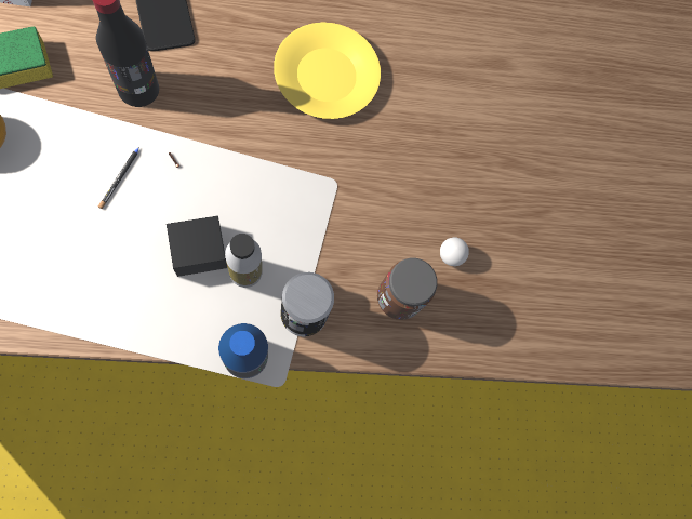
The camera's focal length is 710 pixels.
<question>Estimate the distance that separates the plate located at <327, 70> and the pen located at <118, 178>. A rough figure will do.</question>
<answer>Roughly 356 mm.</answer>
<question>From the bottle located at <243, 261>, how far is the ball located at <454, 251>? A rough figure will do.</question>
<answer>They're about 309 mm apart.</answer>
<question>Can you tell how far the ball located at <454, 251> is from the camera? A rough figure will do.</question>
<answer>The depth is 1019 mm.</answer>
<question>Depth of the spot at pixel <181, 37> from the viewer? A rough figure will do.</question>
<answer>The spot at pixel <181, 37> sits about 1096 mm away.</answer>
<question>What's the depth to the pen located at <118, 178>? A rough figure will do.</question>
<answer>1029 mm from the camera.</answer>
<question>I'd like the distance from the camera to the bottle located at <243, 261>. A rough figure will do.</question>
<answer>Roughly 902 mm from the viewpoint.</answer>
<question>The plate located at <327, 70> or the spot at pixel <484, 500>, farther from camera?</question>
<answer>The spot at pixel <484, 500> is the farther one.</answer>
